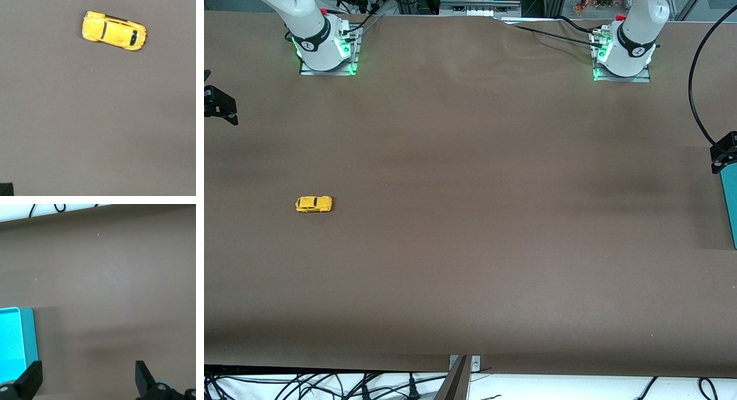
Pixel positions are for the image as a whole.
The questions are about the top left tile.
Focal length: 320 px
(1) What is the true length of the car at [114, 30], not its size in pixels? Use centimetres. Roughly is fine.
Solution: 11 cm
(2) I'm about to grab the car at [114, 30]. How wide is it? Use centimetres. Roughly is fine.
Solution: 4 cm
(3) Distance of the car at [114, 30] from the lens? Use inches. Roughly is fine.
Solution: 20 in
